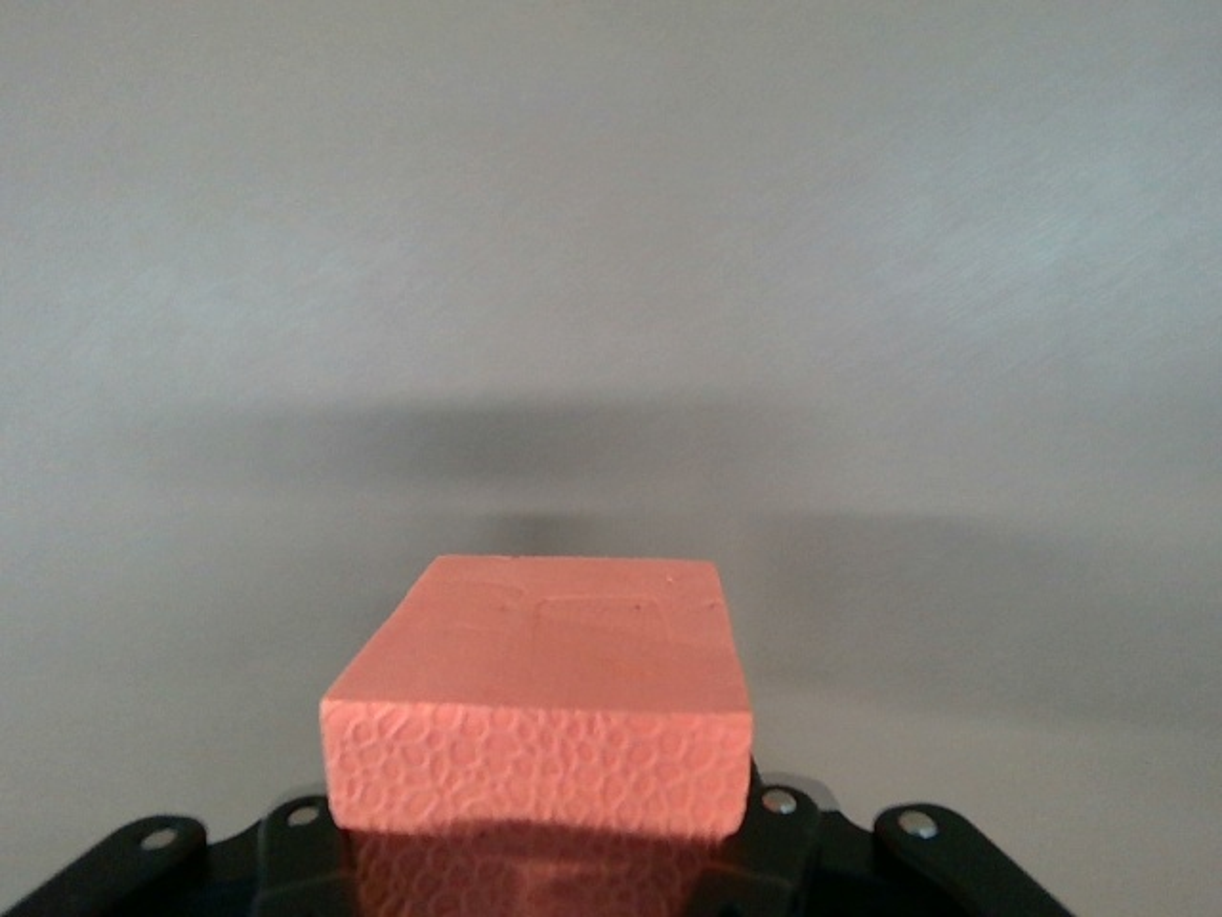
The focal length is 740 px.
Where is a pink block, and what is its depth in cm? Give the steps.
Location: (558, 692)
Edge pixels: (327, 694), (747, 700)
Span in the image = sqrt((747 - 327)^2 + (700 - 694)^2) = 420 px
Real span ≈ 5.7 cm
Depth = focal length * real span / span in the image = 740 * 5.7 / 420 = 10.0 cm
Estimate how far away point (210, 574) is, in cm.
31.1
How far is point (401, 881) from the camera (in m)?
0.103
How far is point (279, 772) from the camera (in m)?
0.320
